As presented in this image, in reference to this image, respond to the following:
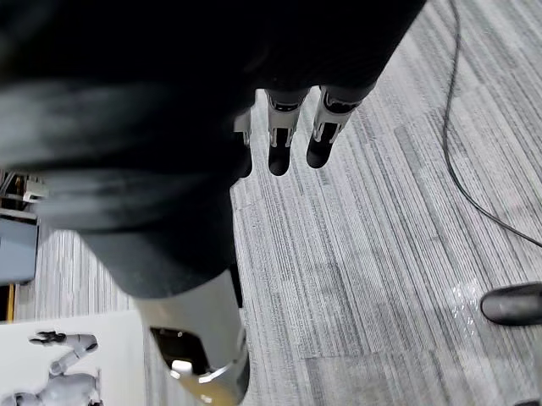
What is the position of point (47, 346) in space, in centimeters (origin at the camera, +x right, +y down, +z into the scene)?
(-70.2, 43.2, 81.1)

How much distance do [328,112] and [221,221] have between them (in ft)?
0.25

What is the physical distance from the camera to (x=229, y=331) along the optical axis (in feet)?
0.26

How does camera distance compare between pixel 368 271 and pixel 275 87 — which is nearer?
pixel 275 87

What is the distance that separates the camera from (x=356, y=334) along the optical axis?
0.59 meters

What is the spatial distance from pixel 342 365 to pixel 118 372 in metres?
0.83

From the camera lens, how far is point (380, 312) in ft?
1.85

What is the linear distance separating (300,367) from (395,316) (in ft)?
0.93

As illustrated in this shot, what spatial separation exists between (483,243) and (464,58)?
419 mm

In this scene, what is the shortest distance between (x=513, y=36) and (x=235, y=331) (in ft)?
2.68

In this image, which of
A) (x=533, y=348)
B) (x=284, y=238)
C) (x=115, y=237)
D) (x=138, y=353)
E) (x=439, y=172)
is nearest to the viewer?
(x=115, y=237)

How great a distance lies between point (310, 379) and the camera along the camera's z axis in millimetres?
637

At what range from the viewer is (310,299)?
0.67 metres

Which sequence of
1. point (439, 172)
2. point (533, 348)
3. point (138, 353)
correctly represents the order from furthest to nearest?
1. point (138, 353)
2. point (439, 172)
3. point (533, 348)

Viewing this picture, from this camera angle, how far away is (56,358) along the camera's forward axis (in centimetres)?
81.1

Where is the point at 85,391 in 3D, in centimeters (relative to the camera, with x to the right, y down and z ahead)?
(-59.4, 59.2, 83.2)

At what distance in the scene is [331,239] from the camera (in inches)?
25.80

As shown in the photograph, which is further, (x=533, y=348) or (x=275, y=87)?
(x=533, y=348)

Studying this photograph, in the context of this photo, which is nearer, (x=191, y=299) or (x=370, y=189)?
(x=191, y=299)

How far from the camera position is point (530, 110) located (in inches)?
19.31

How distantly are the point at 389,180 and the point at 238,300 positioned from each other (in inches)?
23.92

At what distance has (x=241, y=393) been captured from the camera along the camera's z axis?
89 mm

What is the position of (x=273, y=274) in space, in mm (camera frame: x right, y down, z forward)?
(28, 180, 746)
